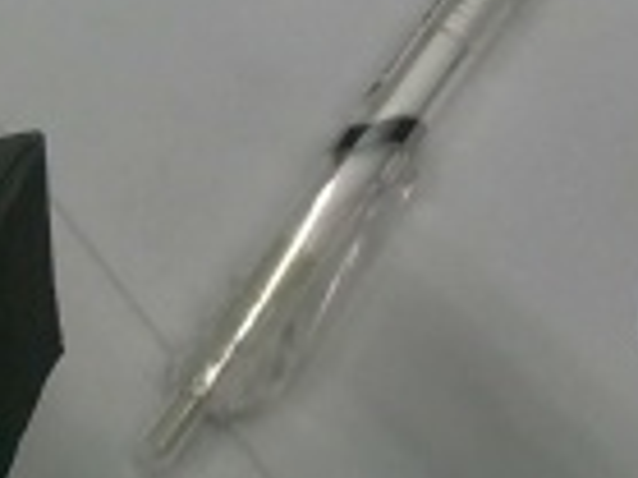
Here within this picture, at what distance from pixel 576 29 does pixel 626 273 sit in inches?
1.74

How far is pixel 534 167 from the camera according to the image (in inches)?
6.42

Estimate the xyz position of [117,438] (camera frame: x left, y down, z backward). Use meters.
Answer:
(0.031, 0.030, -0.152)

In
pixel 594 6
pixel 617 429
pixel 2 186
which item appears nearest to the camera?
pixel 2 186

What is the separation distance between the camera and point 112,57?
0.582 ft

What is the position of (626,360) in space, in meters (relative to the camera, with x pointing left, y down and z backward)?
(-0.045, 0.017, -0.151)

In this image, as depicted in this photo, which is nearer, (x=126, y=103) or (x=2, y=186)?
(x=2, y=186)

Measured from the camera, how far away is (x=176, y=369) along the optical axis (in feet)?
0.510

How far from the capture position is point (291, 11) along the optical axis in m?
0.178

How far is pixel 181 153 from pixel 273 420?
4.8 cm

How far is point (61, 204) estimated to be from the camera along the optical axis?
0.549ft

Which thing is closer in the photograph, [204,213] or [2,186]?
[2,186]

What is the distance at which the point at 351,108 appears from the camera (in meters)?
0.170

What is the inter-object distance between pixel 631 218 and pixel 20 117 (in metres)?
0.104

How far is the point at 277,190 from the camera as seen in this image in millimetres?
165

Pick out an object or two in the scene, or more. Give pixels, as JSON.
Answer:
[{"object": "clear pen", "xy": [397, 117]}]

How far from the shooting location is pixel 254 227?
0.163 m
